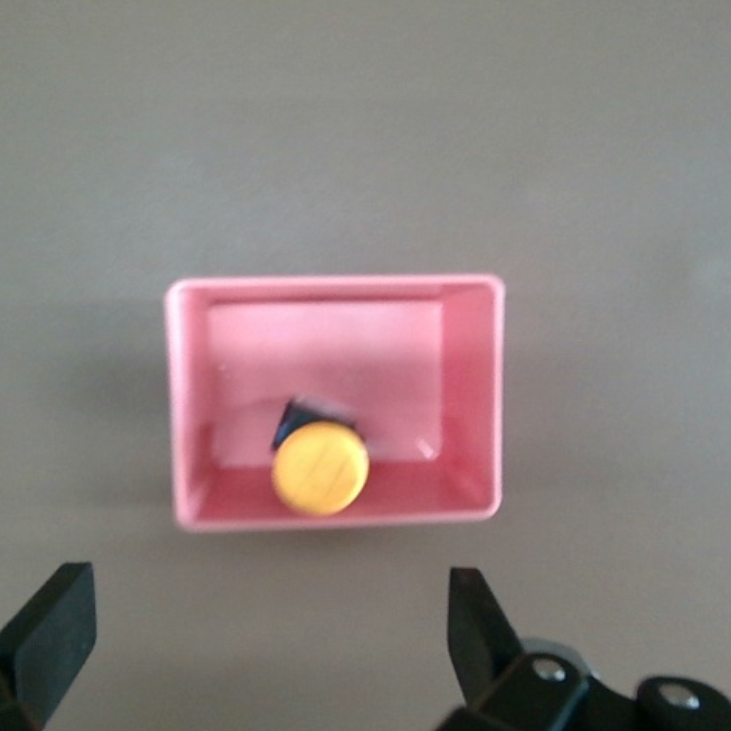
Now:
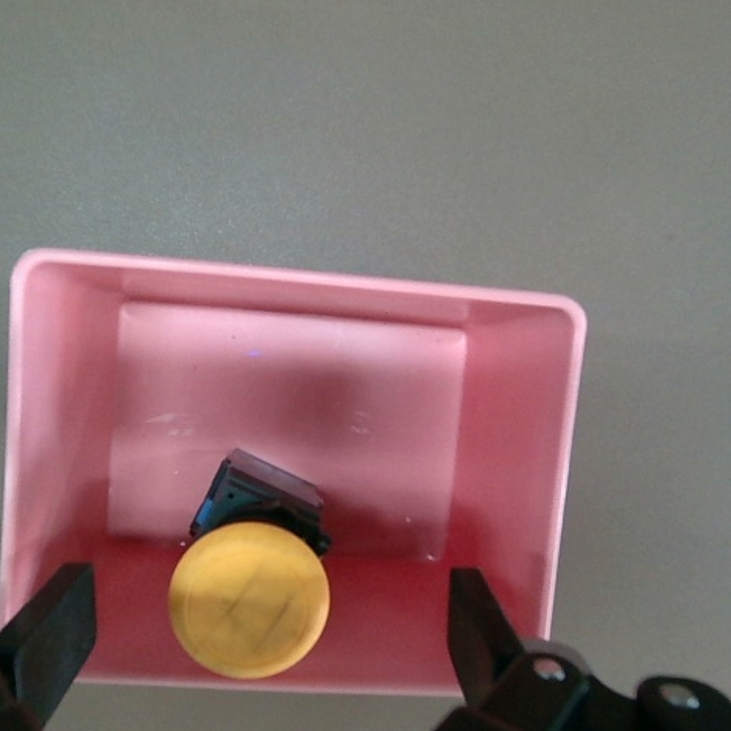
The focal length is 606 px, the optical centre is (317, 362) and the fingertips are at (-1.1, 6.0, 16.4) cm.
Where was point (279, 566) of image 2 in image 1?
[337, 444]
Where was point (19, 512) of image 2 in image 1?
[181, 440]
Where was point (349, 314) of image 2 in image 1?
[361, 298]
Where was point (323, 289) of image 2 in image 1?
[344, 286]
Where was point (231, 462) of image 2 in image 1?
[294, 400]
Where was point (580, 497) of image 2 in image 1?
[530, 408]
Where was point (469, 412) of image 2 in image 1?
[446, 355]
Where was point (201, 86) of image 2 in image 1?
[247, 155]
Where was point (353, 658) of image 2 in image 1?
[384, 505]
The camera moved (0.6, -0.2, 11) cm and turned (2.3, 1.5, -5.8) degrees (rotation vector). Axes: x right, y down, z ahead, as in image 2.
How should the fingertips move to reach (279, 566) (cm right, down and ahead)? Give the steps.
Match in image 1: (337, 444)
Lens distortion: small
Without the rotation = (337, 444) rotated by (-2.3, -1.5, 5.8) degrees = (312, 470)
Parallax in y = 470 - 566 = -96 px
Pixels from centre = 470 - 362 = 108 px
Depth = (focal length * move down - pixels from centre * move ahead) / parallax = (606 * (-0.2) - 108 * 11) / (-96) = (-121.2 - 1188) / (-96) = -1309.2 / (-96) = 13.6 cm
Right of the camera = (x - centre x) * depth / focal length = (279 - 317) * 13.6 / 606 = -0.9 cm
Down from the camera = (y - centre y) * depth / focal length = (566 - 362) * 13.6 / 606 = 4.6 cm
From the fingertips = (right, down, depth) - fingertips = (-0.9, 4.6, 13.6) - (-1.1, 6.0, 16.4) = (0.2, -1.4, -2.8) cm
Between the fingers? maybe
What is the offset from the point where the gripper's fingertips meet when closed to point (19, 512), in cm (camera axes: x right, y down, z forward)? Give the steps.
Match in image 1: (181, 440)
Lens distortion: small
Without the rotation = (181, 440) rotated by (-2.3, -1.5, 5.8) degrees = (155, 450)
Parallax in x = 155 - 19 = 136 px
Pixels from centre = 155 - 317 = -162 px
Depth = (focal length * move right - pixels from centre * move ahead) / parallax = (606 * 0.6 - (-162) * 11) / 136 = (363.6 - (-1782)) / 136 = 2145.6 / 136 = 15.8 cm
Right of the camera = (x - centre x) * depth / focal length = (19 - 317) * 15.8 / 606 = -7.8 cm
Down from the camera = (y - centre y) * depth / focal length = (512 - 362) * 15.8 / 606 = 3.9 cm
From the fingertips = (right, down, depth) - fingertips = (-7.8, 3.9, 15.8) - (-1.1, 6.0, 16.4) = (-6.7, -2.1, -0.6) cm
Between the fingers? no
